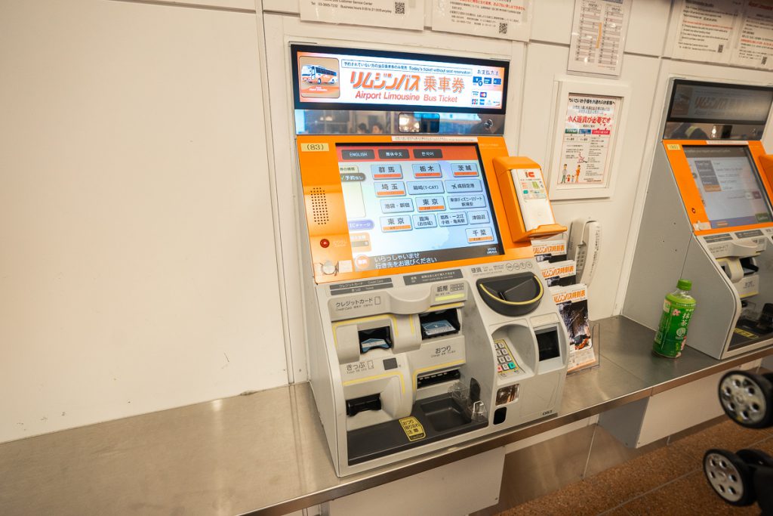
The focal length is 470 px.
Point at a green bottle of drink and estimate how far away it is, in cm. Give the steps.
Position in the image: (675, 321)
Edges: (665, 356), (686, 279)
Size in pixels = √((686 − 665)² + (356 − 279)²) = 80 px
True size ≈ 22.7 cm
Depth = focal length × true size / size in pixels = 470 × 22.7 / 80 = 133.4 cm
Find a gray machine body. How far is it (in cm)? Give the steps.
Position in the image: (427, 358)
Edges: (312, 367), (567, 344)
Size in pixels = √((567 − 312)² + (367 − 344)²) = 256 px
True size ≈ 53.5 cm
Depth = focal length × true size / size in pixels = 470 × 53.5 / 256 = 98.2 cm
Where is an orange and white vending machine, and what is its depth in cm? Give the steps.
Position in the image: (420, 256)
Edges: (386, 52), (445, 445)
Size in pixels = √((445 − 386)² + (445 − 52)²) = 397 px
True size ≈ 87.1 cm
Depth = focal length × true size / size in pixels = 470 × 87.1 / 397 = 103.1 cm
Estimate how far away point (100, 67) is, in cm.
95.1
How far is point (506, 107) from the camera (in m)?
1.276
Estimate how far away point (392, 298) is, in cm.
95.7
